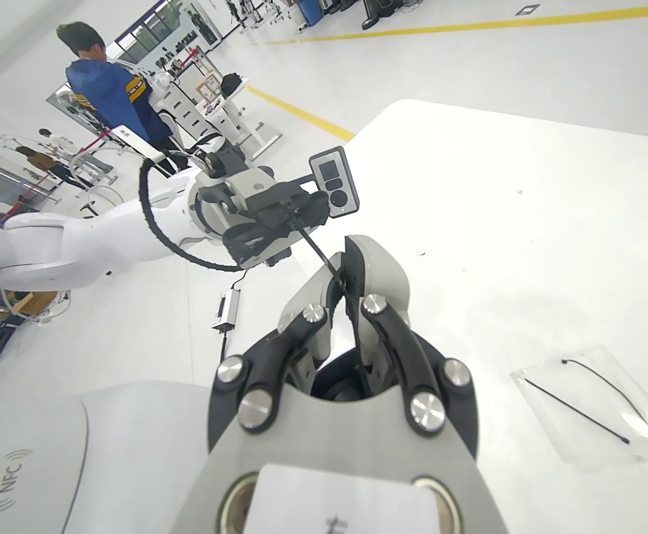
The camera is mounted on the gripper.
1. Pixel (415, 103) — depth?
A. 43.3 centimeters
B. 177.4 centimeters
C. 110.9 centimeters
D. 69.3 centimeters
D. 69.3 centimeters
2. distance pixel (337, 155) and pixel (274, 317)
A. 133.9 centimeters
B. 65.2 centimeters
A. 133.9 centimeters
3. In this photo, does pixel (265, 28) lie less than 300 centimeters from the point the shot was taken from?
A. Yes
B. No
B. No
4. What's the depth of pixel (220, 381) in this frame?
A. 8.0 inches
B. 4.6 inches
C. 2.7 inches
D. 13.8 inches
C. 2.7 inches
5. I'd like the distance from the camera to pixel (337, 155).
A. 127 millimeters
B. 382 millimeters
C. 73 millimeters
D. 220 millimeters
D. 220 millimeters
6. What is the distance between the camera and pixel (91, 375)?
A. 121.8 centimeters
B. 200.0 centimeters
B. 200.0 centimeters
